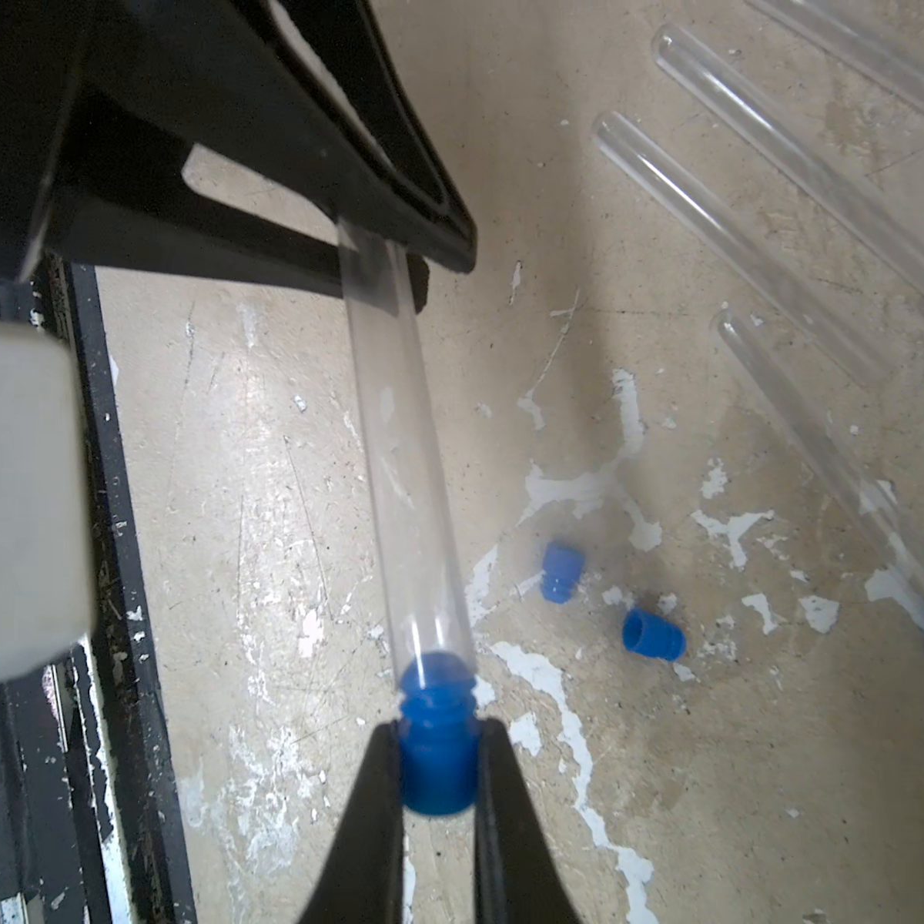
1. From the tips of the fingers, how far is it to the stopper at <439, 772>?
The gap is 1.3 cm.
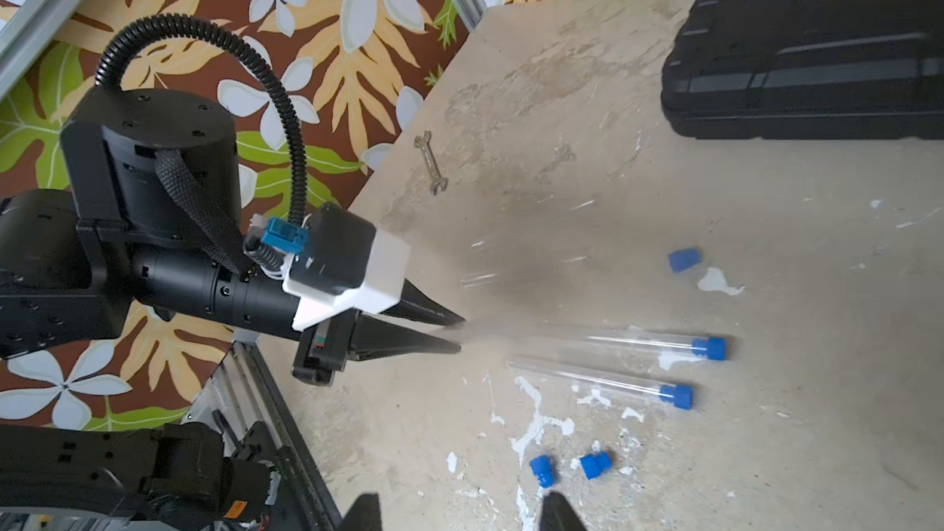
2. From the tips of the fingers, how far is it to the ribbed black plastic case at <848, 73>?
The gap is 37.1 cm.
